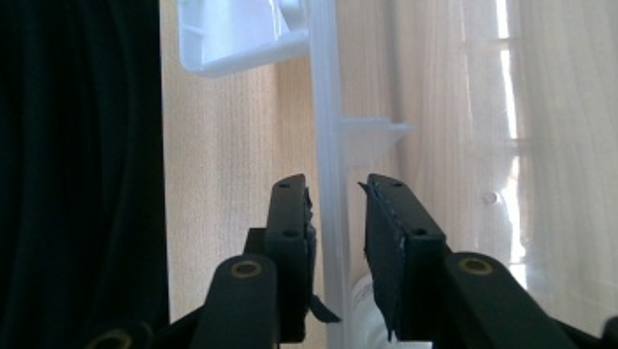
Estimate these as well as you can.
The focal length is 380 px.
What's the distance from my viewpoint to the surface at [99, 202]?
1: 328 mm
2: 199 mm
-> 2
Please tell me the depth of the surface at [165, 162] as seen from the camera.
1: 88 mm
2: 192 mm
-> 2
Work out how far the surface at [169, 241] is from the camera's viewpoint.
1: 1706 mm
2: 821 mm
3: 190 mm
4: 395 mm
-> 3
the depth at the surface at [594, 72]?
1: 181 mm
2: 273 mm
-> 1
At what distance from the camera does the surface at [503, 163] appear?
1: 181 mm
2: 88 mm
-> 1
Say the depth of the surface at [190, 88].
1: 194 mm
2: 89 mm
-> 1
